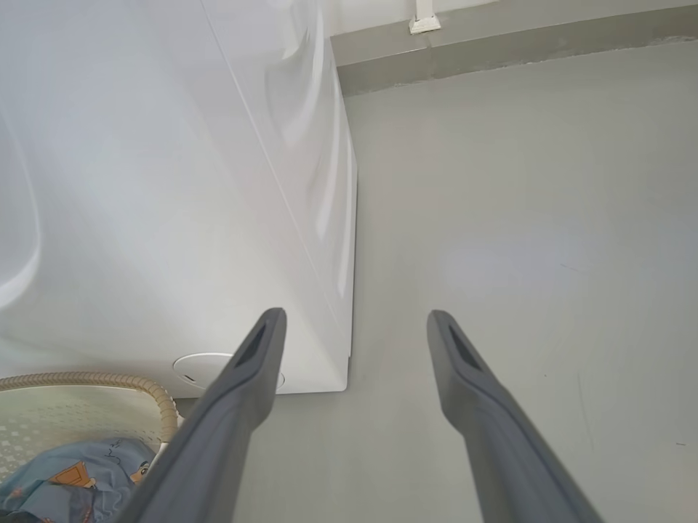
The distance from the camera to the spot at (585, 23) is 602 mm.
The distance from the camera to the spot at (472, 396) is 74 mm.
The distance from the camera to the spot at (186, 52) is 127 mm.
The distance from the camera to the spot at (451, 199) is 487 mm.
The distance from the camera to the spot at (118, 317) is 242 mm.
The distance from the camera to the spot at (652, 479) is 253 mm.
The spot at (421, 373) lies at roughly 346 mm from the camera.
As the crow flies, the spot at (652, 479) to the spot at (472, 396) is 298 mm.
